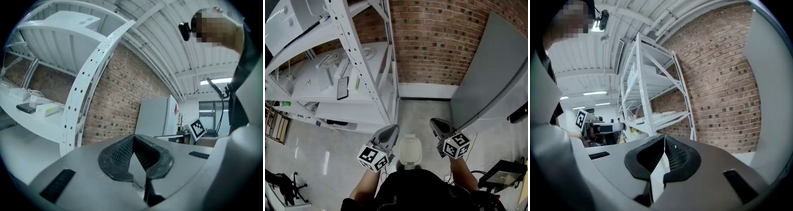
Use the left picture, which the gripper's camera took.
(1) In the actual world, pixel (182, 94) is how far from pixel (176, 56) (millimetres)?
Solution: roughly 1686 millimetres
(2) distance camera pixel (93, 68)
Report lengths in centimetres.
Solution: roughly 18 centimetres
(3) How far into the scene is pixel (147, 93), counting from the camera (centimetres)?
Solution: roughly 142 centimetres
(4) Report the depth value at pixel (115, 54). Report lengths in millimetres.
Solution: roughly 936 millimetres
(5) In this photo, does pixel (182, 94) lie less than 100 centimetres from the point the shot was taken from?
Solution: no
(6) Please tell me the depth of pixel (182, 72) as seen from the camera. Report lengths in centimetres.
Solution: roughly 169 centimetres
